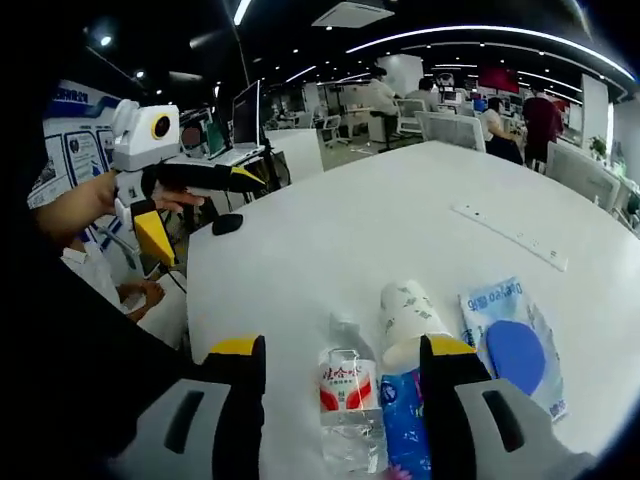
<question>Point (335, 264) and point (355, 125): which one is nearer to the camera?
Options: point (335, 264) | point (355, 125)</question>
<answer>point (335, 264)</answer>
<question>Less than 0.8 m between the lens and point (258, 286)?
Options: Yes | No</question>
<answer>Yes</answer>
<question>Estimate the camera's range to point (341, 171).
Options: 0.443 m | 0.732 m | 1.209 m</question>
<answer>0.732 m</answer>
